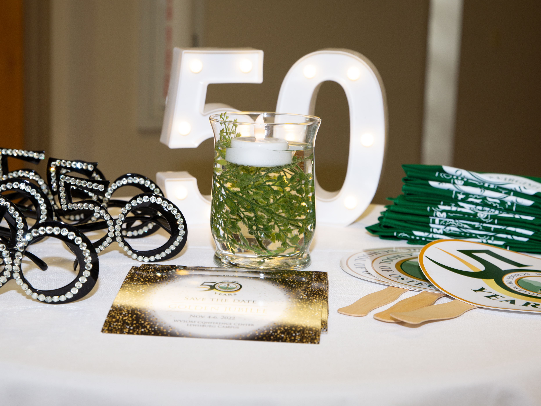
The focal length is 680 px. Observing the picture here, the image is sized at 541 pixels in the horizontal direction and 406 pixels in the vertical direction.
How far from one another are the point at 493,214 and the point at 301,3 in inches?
87.5

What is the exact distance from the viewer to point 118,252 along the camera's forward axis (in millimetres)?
1027

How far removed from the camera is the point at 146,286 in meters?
0.86

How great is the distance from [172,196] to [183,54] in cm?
25

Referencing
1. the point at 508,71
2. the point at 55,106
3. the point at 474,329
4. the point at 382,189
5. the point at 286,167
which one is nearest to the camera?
the point at 474,329

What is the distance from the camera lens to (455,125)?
408cm

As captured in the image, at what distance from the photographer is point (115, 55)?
260 cm

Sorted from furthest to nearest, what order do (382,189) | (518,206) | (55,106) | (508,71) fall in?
(508,71), (382,189), (55,106), (518,206)

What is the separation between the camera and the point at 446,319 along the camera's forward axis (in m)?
0.80

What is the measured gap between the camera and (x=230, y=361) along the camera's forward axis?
0.67 metres

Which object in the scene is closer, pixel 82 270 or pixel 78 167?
pixel 82 270

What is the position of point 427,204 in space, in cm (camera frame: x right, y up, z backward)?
(26, 0, -115)

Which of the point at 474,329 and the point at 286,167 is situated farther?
the point at 286,167

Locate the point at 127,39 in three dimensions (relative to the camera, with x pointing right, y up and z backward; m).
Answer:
(-0.55, 0.63, -2.61)

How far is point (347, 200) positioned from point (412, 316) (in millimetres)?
487

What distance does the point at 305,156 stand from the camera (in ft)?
3.08

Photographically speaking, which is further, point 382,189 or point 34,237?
point 382,189

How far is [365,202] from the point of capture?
4.09ft

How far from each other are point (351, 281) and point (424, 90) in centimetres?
305

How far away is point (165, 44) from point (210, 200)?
1.67 metres

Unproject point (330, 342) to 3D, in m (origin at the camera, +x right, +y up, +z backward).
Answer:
(0.06, -0.15, -0.73)

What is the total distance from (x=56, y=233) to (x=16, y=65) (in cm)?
209

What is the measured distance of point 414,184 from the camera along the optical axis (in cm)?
116
